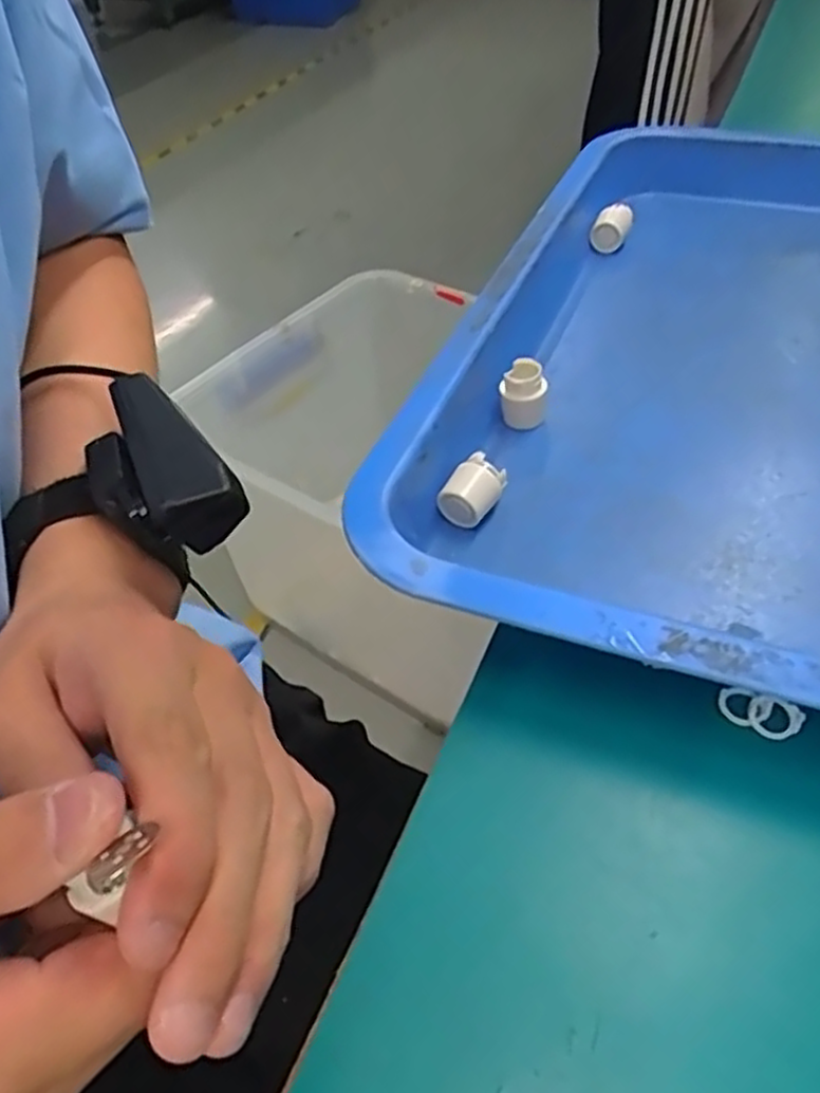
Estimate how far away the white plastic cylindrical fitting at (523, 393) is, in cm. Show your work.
Endpoints: (523, 357), (523, 430)
True span ~ 3.4 cm
Span in pixels = 430 - 357 = 73 px
Focal length ~ 780 px
Distance = focal length * true span / span in pixels = 780 * 3.4 / 73 = 36.3 cm
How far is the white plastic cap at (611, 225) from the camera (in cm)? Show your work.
Endpoints: (624, 202), (598, 253)
True span ~ 3.5 cm
Span in pixels = sqrt((624 - 598)**2 + (253 - 202)**2) = 57 px
Distance = focal length * true span / span in pixels = 780 * 3.5 / 57 = 47.9 cm
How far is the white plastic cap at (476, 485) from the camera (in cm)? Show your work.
Endpoints: (493, 464), (448, 521)
True span ~ 3.0 cm
Span in pixels = sqrt((493 - 448)**2 + (521 - 464)**2) = 73 px
Distance = focal length * true span / span in pixels = 780 * 3.0 / 73 = 32.1 cm
